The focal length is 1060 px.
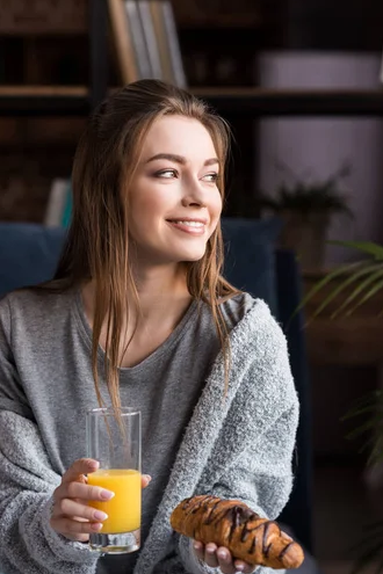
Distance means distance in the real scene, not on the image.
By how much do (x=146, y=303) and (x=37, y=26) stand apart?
14.6 ft

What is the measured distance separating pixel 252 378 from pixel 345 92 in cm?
159

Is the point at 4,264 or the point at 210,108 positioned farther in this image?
the point at 4,264

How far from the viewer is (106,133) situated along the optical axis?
135 cm

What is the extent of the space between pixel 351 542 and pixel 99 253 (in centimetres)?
244

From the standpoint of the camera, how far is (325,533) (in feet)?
11.9

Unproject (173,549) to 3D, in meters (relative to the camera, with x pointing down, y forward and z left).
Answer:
(0.34, 1.39, 0.02)

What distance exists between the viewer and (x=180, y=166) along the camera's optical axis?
131 centimetres

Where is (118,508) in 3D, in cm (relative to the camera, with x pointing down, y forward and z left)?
(23, 112, 8)

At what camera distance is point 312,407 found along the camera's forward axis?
499 centimetres

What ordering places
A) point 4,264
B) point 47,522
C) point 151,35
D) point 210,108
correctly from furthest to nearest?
point 151,35 → point 4,264 → point 210,108 → point 47,522

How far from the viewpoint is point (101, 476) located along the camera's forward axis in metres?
1.12

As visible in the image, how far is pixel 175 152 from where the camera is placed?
1309mm

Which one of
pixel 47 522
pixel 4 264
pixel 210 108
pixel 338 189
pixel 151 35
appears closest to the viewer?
pixel 47 522

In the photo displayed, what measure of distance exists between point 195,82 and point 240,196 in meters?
2.68

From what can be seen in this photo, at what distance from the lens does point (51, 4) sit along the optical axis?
5.57 meters

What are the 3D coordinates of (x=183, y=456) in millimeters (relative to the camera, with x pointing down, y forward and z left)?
(212, 1327, 9)

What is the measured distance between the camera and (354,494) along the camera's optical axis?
4268 millimetres

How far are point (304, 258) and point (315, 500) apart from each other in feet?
5.20

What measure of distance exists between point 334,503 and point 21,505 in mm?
2935

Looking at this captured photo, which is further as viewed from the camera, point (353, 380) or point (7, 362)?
point (353, 380)

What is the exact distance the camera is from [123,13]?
2770 millimetres
